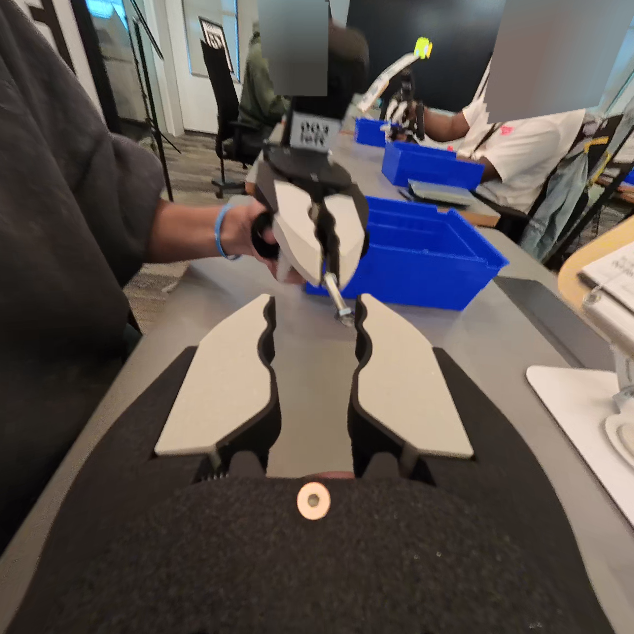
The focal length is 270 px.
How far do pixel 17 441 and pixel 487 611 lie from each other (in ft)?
0.993

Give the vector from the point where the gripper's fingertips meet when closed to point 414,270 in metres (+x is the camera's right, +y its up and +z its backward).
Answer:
(0.139, 0.057, -0.235)

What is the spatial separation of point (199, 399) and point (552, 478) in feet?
1.130

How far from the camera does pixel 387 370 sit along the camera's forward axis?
0.083m

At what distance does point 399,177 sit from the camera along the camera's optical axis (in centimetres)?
86.4

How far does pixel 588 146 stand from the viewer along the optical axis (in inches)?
39.32

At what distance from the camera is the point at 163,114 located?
157.99 inches

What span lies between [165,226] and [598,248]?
1.720 feet

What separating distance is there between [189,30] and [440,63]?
3.428 m

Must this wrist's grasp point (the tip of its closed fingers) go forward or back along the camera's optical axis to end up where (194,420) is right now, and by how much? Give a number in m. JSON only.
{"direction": "back", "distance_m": 0.076}

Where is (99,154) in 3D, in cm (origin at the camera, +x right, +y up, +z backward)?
(-23.8, 17.8, -29.1)

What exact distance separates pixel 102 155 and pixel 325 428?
1.245 ft

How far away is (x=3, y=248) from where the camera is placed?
0.199 meters

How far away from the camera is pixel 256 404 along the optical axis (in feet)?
0.237

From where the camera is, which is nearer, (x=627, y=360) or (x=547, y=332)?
(x=627, y=360)

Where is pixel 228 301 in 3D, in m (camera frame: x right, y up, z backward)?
(-0.127, 0.022, -0.383)

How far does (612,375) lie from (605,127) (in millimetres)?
1186

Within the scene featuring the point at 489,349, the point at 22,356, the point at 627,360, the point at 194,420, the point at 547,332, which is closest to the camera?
the point at 194,420

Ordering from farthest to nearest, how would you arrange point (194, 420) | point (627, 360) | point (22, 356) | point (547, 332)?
point (547, 332) → point (627, 360) → point (22, 356) → point (194, 420)

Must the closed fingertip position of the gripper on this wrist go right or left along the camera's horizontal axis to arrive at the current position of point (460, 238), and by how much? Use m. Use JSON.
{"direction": "right", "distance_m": 0.260}

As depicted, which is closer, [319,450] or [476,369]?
[319,450]

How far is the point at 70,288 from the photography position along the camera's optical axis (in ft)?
0.823

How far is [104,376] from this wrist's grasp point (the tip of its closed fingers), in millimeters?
291

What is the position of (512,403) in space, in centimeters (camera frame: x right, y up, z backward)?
(23.4, -10.3, -31.7)

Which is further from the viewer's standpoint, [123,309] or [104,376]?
[123,309]

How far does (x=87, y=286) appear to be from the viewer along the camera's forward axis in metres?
0.268

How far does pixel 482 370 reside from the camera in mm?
351
